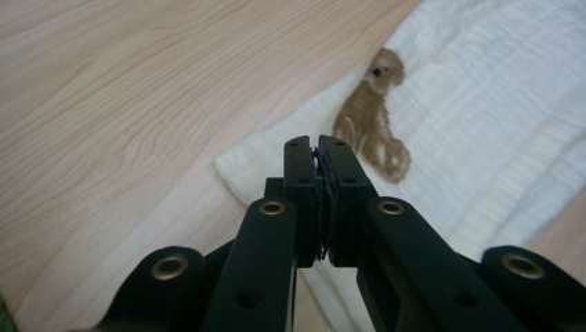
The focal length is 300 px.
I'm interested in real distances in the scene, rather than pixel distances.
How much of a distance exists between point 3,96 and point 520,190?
301mm

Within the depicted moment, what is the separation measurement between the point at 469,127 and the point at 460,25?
8.5 cm

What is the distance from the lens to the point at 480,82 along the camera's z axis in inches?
7.35

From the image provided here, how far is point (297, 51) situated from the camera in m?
0.196

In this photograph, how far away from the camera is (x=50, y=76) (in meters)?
0.186

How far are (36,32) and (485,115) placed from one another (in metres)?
0.296

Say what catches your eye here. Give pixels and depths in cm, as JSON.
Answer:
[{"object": "cloth", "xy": [484, 104], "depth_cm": 18.0}]

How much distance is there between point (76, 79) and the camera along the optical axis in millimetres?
186

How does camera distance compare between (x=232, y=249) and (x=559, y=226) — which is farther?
(x=559, y=226)

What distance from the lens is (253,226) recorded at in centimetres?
6.9

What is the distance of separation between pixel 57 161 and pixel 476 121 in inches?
9.34

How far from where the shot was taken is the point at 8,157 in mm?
163

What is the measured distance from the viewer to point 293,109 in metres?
0.177

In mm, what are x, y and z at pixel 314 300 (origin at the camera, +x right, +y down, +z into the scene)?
(10, 60, 134)

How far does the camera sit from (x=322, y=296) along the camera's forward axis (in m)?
0.135

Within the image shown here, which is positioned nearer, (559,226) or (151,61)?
(559,226)

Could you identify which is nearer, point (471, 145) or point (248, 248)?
point (248, 248)

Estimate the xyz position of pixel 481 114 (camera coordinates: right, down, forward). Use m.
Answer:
(0.111, -0.031, 0.176)
